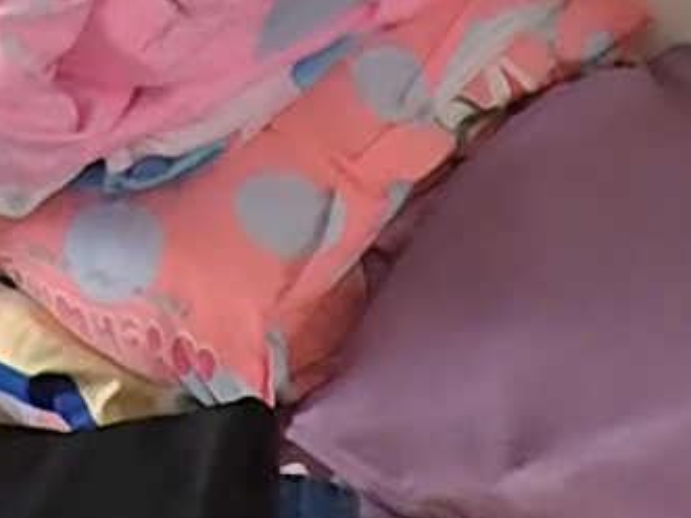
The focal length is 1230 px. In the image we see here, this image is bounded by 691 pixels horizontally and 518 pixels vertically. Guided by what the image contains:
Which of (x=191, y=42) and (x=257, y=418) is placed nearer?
(x=257, y=418)

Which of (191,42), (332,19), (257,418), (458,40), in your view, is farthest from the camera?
(458,40)

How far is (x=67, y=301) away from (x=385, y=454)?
0.191 meters

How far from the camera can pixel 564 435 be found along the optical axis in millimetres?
634

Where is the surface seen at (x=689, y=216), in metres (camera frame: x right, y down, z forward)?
(0.200, -0.025, 0.708)

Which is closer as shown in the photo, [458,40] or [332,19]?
[332,19]

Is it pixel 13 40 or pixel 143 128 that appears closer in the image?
pixel 13 40

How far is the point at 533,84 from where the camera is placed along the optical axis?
821 mm

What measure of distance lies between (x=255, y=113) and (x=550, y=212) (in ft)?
0.597

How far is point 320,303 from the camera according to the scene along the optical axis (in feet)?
2.321

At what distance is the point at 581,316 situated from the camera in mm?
676

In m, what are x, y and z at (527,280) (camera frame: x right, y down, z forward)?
(0.103, 0.012, 0.694)

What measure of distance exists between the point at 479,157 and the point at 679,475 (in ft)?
0.801

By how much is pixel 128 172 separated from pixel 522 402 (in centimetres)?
24.2

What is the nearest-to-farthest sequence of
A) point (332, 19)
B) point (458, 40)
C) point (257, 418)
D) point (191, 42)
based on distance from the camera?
point (257, 418)
point (191, 42)
point (332, 19)
point (458, 40)

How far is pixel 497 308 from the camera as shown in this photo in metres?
0.683

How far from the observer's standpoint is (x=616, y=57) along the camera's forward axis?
0.918 m

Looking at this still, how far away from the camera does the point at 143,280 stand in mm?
674

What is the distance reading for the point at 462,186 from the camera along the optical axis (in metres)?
0.752

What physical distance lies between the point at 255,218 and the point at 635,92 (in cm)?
28.0

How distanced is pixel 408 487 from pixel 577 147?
26.7 centimetres

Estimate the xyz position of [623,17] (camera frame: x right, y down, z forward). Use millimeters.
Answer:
(204, -177, 902)

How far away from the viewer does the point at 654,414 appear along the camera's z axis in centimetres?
64.2
